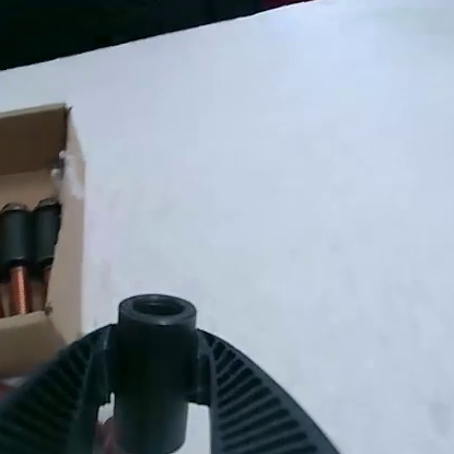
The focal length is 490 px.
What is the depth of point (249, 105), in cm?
29.8
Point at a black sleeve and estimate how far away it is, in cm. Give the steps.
Position in the image: (154, 377)
Endpoints: (114, 375), (198, 375)
Span in pixels = 198 - 114 = 84 px
Real span ≈ 2.1 cm
Depth = focal length · real span / span in pixels = 490 · 2.1 / 84 = 12.2 cm
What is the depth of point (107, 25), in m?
0.701
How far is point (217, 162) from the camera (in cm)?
27.2
